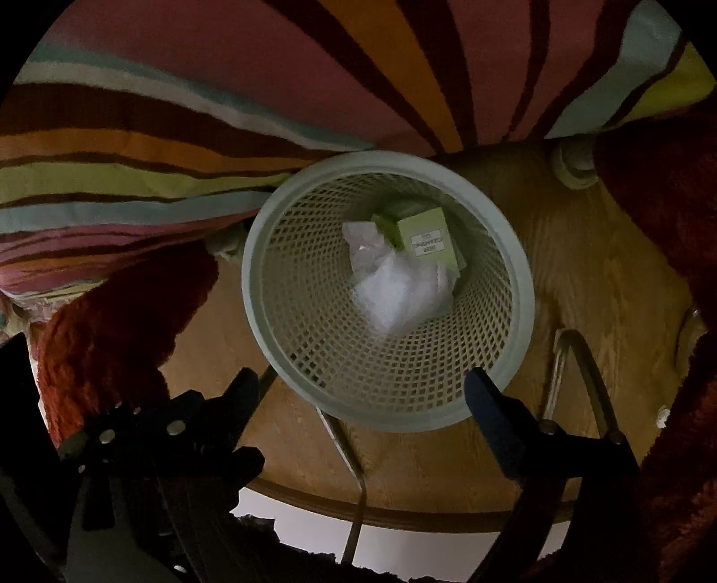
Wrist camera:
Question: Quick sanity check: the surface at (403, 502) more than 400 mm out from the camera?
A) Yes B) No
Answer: A)

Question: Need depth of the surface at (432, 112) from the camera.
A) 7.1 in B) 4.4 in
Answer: B)

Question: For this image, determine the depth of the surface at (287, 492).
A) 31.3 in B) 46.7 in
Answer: A)

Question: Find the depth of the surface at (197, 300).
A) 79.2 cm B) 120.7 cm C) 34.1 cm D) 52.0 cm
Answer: C)

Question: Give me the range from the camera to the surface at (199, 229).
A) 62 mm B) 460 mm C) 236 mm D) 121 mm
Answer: C)

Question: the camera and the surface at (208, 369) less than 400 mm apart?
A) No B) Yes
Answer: A)

